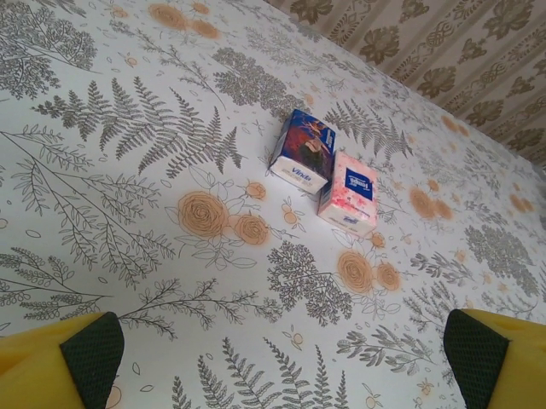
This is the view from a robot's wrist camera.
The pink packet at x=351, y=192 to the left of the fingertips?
no
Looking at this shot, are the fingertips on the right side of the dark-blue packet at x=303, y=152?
no
